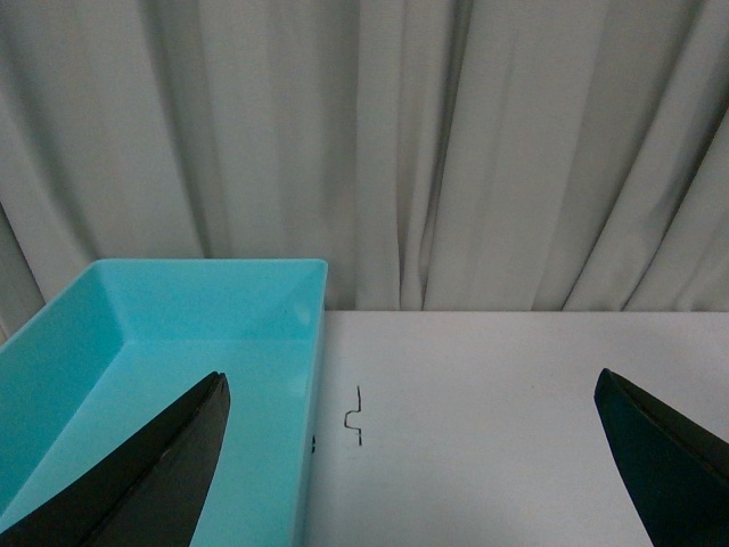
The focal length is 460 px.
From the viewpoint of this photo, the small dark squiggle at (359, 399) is 44 cm away.
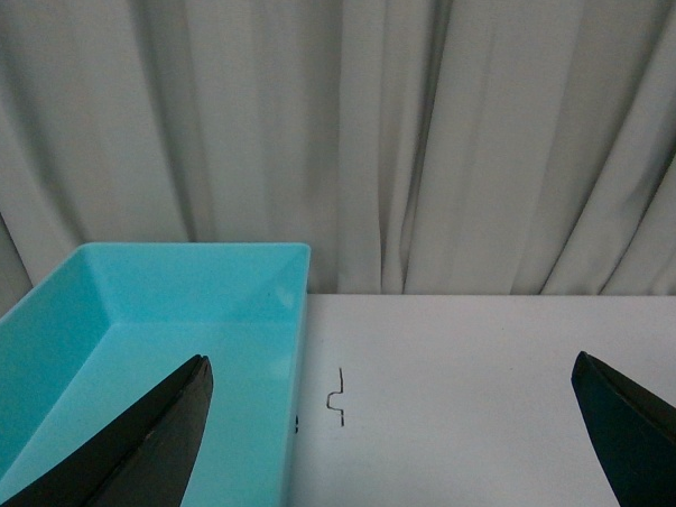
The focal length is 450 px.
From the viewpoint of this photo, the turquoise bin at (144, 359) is 46 cm away.
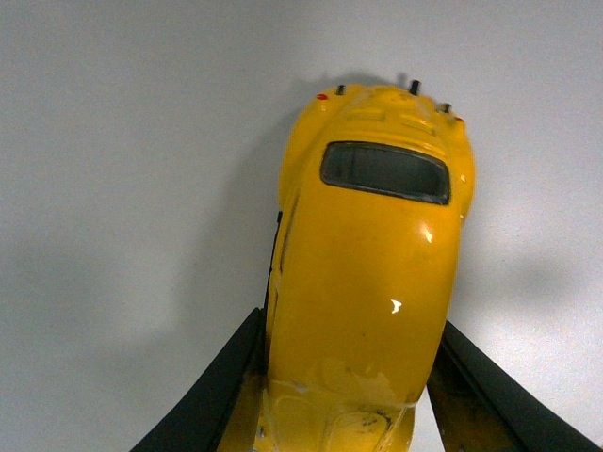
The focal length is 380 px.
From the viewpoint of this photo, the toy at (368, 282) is 7 cm away.
